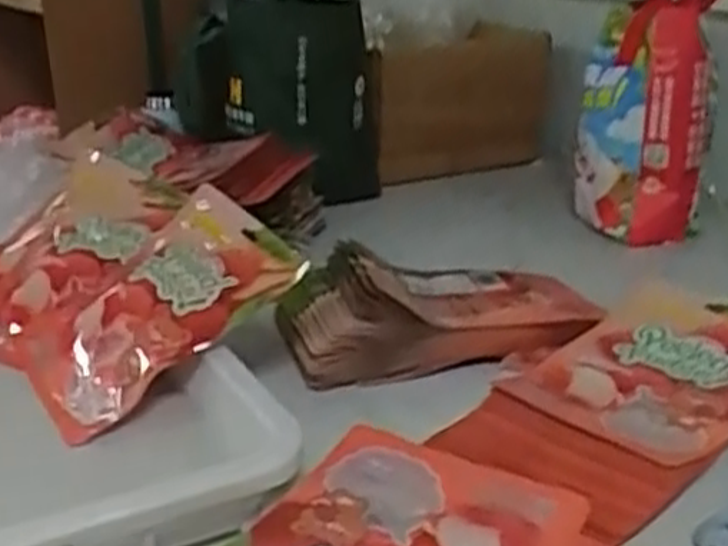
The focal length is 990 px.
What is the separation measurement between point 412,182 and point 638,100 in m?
0.351

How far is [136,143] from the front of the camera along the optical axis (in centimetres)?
118.2

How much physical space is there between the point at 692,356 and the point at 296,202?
1.629 feet

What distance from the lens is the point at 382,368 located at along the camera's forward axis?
2.768ft

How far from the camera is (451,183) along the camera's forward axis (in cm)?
139.3

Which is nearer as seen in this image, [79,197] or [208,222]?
[208,222]

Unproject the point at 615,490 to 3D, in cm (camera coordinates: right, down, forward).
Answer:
(17.0, 14.7, 68.0)

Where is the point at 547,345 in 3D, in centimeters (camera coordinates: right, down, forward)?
(15.5, 6.1, 85.1)

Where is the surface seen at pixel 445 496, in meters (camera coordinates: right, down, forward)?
(0.050, 0.139, 0.621)

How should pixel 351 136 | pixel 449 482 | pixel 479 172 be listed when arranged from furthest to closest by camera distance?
pixel 479 172
pixel 351 136
pixel 449 482

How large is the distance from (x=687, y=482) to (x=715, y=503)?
23 mm

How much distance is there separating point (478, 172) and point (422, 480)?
2.767 feet

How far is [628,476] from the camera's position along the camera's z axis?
69.0 cm

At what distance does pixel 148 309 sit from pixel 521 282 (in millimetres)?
383

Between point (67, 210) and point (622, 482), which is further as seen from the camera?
point (67, 210)

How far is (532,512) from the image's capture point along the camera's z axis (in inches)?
23.72

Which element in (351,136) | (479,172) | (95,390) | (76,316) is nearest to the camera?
(95,390)

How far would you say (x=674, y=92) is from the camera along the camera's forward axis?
1.125m

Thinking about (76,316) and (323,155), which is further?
(323,155)

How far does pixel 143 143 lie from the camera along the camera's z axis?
118.4 cm

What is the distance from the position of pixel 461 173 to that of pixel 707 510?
81.3 centimetres

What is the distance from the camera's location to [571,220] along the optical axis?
131.2cm

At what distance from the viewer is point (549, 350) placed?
2.770 ft
